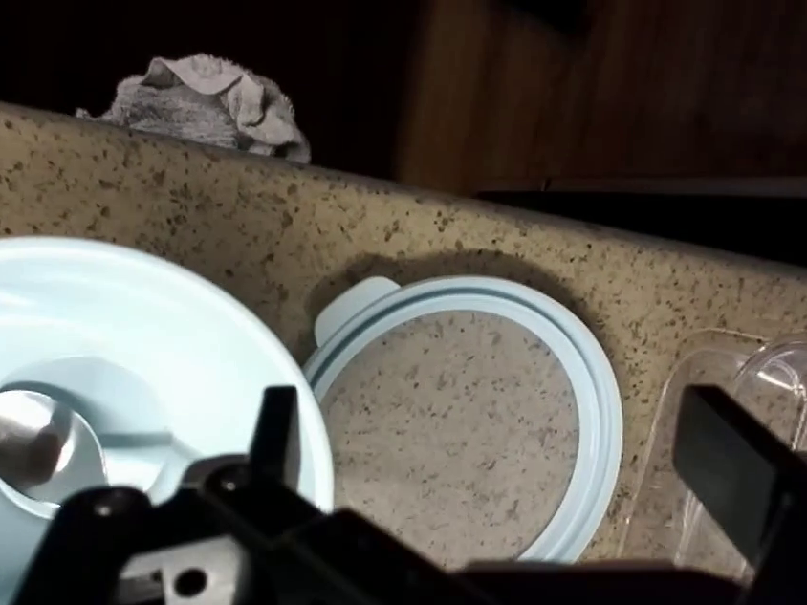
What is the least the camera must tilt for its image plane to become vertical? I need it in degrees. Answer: 68
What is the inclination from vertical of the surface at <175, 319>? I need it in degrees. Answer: 25
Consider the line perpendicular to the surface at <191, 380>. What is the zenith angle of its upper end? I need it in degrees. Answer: 57
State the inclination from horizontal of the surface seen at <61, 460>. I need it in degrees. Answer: 14
